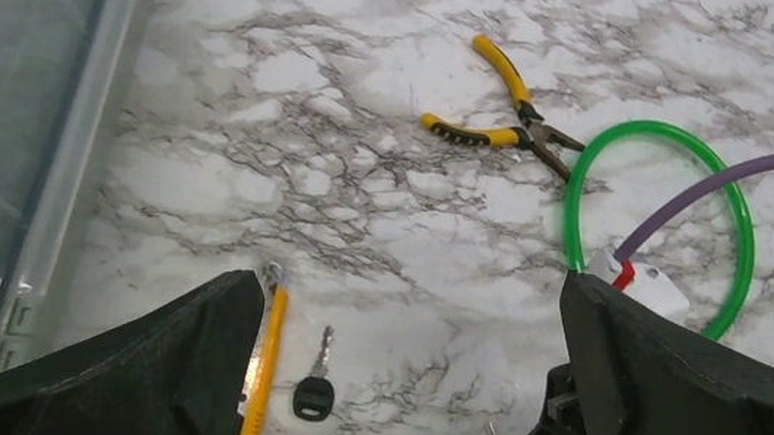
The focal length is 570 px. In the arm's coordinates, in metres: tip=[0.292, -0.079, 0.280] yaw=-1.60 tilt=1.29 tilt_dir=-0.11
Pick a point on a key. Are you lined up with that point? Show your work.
Key: at (311, 400)
Where the gripper would land if lowered straight down: (318, 390)
Error right in the image ≈ -0.004 m
Error up in the image ≈ -0.007 m
Image right, in the arm's axes = (cos(yaw), sin(yaw)) = (cos(-1.60), sin(-1.60)) = (-0.029, -1.000)
Image up, in the arm's axes = (-sin(yaw), cos(yaw)) = (1.000, -0.029)
Move = error right × image right + error up × image up = -0.004 × (-0.029, -1.000) + (-0.007) × (1.000, -0.029) = (-0.007, 0.004) m
New position = tip + move = (0.292, -0.079) + (-0.007, 0.004) = (0.285, -0.075) m
Distance to move = √((-0.007)² + 0.004²) = 0.008 m
Lined up (within 0.02 m)? 0.008 < 0.02, so yes
